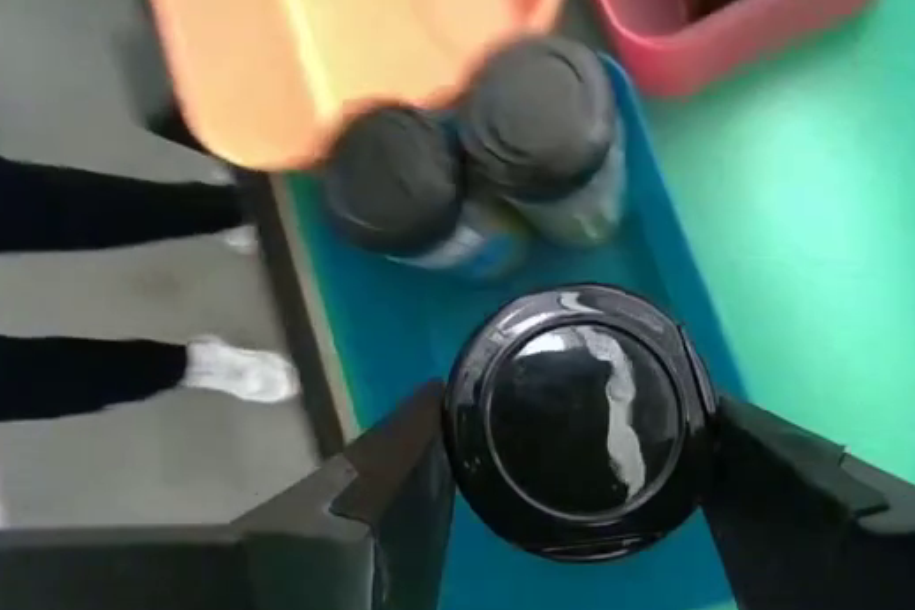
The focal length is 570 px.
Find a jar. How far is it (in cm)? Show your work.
Location: (400, 213)
Edges: (366, 248), (459, 173)
Span in pixels = √((459 - 366)² + (248 - 173)²) = 119 px
True span ≈ 3.7 cm
Distance = focal length · true span / span in pixels = 570 · 3.7 / 119 = 17.7 cm
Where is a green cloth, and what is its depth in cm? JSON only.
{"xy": [871, 163], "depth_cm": 23.3}
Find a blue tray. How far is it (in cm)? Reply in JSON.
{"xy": [403, 312], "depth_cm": 26.5}
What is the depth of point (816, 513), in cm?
6.6
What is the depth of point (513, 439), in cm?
8.8
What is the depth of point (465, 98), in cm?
16.7
